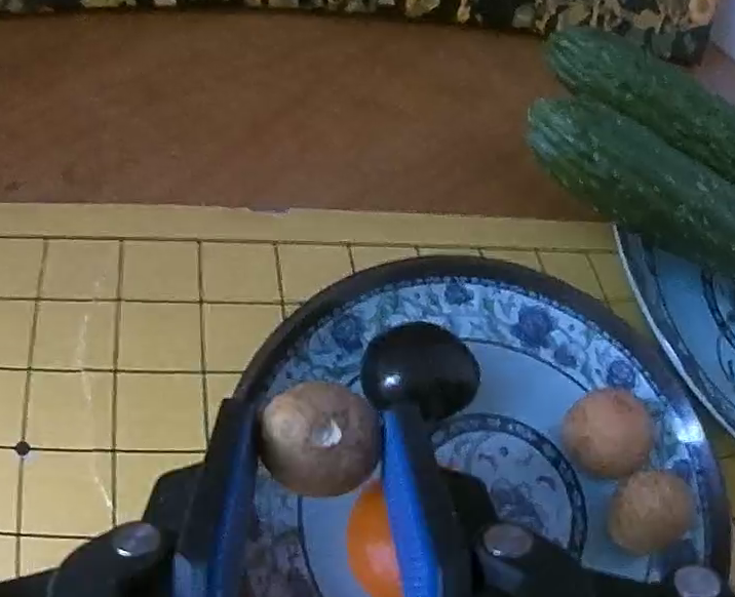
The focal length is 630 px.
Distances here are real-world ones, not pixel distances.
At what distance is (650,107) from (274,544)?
20.6 centimetres

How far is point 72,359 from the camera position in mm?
153

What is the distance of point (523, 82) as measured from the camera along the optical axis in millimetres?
300

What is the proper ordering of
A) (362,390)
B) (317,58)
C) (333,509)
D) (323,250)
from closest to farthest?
(333,509) < (362,390) < (323,250) < (317,58)

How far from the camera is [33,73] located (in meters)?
0.216

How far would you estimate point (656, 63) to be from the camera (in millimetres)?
222

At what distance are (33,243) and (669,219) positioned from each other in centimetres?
20.2

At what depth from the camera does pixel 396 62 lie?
0.280 m

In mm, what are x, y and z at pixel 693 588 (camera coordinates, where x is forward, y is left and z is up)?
(70, -44, -39)

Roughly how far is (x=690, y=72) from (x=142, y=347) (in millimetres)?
405

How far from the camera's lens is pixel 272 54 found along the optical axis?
25.9cm

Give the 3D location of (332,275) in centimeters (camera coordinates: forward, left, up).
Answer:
(19.3, 1.1, 0.7)

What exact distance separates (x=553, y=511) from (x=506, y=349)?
0.169ft

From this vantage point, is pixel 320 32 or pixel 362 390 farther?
pixel 320 32

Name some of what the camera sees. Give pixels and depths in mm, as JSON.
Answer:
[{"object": "blue-patterned fruit plate", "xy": [551, 291], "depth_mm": 193}, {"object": "small brown round fruit", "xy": [319, 441], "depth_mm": 113}]

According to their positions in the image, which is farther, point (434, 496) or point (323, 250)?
point (323, 250)

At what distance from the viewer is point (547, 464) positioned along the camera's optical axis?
0.170 metres

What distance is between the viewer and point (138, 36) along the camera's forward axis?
244mm
